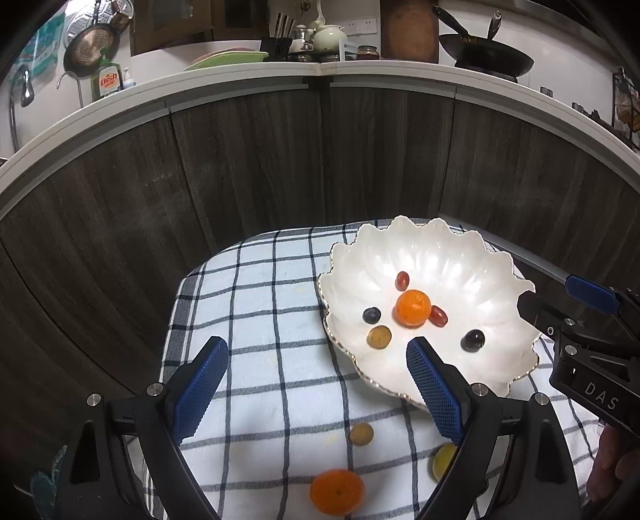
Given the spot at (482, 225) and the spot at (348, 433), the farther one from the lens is the spot at (482, 225).
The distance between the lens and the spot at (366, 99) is 51.9 cm.
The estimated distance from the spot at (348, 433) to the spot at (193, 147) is 53.2 cm.
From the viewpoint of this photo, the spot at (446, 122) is 43.4 cm away.
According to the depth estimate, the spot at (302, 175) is 69.6 cm from the camera.
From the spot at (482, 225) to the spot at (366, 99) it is 44.7 cm.
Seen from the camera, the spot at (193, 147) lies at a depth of 40.1 cm.
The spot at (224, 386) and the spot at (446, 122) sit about 65.4 cm from each other.
